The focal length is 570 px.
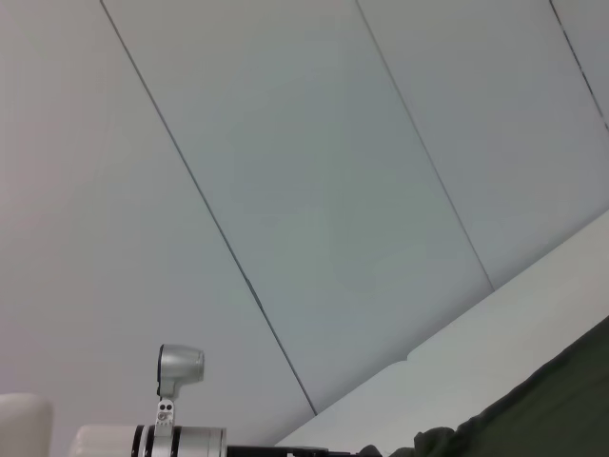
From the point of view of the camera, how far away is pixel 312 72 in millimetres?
923

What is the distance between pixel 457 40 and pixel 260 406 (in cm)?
70.4

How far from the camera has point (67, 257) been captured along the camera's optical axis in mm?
770

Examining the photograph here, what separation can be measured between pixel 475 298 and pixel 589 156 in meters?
0.38

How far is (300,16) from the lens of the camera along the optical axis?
3.014 feet

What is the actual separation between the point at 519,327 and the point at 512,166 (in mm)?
366

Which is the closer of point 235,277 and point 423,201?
point 235,277

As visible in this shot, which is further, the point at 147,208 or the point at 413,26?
the point at 413,26

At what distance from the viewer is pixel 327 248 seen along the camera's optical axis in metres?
0.92

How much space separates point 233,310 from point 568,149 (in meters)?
0.71

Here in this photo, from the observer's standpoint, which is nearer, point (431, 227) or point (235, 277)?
point (235, 277)

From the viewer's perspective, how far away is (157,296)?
81.1 centimetres

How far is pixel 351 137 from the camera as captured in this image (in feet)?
3.10

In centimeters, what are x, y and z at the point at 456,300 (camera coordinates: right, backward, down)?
(25.5, -100.5, 12.1)

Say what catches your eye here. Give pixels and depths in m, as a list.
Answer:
- panelled white wall (304, 190): 0.907 m

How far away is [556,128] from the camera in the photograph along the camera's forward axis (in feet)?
3.60

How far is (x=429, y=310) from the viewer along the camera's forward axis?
98.3 centimetres

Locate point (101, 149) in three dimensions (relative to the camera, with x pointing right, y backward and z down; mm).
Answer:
(-285, -794, -112)
